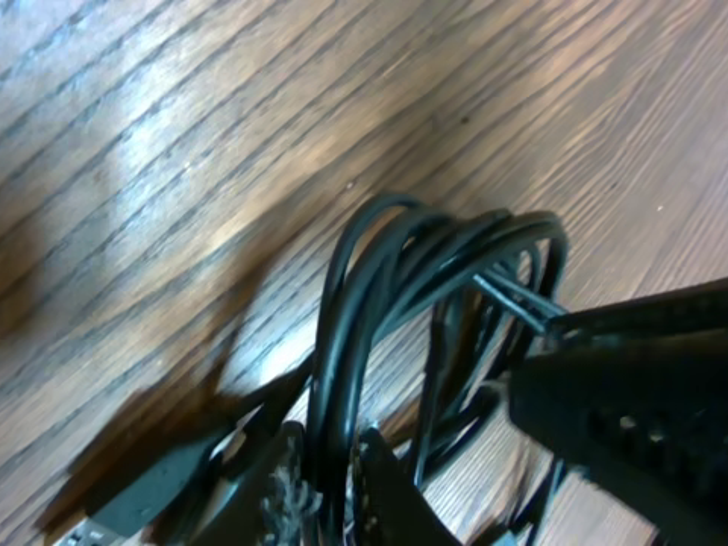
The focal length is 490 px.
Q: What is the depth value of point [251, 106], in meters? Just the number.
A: 0.119
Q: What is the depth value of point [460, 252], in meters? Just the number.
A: 0.132
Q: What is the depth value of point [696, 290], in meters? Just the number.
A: 0.110
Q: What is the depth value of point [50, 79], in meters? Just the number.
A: 0.093
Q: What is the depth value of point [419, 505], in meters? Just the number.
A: 0.063
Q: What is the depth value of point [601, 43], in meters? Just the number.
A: 0.199
